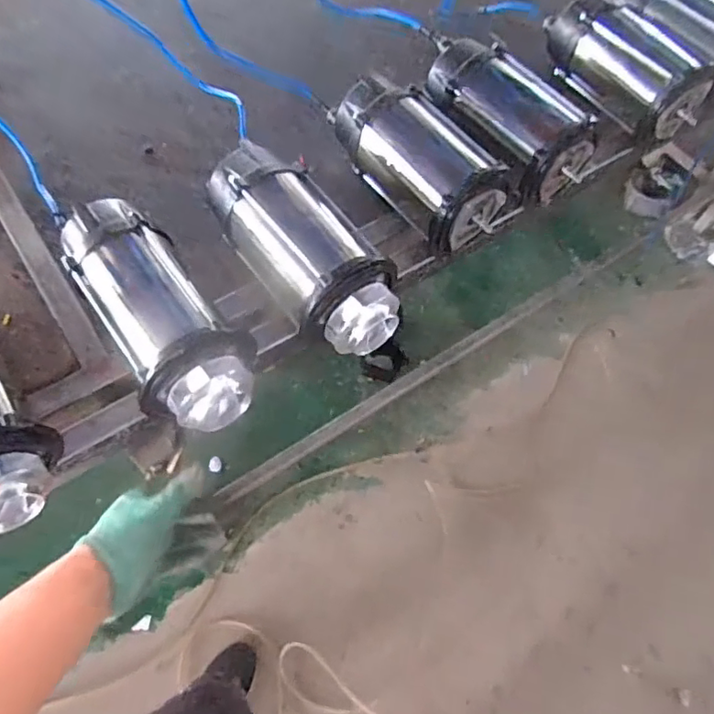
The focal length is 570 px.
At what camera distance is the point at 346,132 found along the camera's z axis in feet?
2.720

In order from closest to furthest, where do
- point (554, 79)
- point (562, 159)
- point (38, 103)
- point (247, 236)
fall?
point (247, 236) < point (562, 159) < point (38, 103) < point (554, 79)

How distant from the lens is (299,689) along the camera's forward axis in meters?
1.255

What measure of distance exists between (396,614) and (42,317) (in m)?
1.044

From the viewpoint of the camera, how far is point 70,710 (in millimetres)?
1182

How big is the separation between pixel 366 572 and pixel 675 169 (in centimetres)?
176.6

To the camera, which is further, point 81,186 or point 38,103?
point 38,103

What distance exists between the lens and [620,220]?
1.905 m

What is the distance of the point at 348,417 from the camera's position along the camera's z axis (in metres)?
1.400

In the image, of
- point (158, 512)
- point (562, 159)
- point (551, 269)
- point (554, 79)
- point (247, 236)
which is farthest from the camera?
point (551, 269)

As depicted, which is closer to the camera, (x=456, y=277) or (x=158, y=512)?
(x=158, y=512)

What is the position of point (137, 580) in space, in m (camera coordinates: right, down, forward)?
(-0.190, 0.194, 0.487)

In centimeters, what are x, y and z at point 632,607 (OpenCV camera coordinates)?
(83.6, 76.1, 175.2)

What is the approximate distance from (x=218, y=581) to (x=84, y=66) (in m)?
1.122

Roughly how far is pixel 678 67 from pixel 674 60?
0.044 ft

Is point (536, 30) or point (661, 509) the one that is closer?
point (536, 30)

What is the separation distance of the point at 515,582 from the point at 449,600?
174 mm

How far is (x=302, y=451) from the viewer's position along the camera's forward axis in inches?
53.52

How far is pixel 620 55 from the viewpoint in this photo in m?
0.964

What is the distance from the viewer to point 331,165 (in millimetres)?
901

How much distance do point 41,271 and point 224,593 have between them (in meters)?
0.925

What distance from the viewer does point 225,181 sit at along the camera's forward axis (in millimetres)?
724

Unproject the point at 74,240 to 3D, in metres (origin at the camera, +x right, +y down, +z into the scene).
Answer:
(-0.335, -0.138, 0.675)
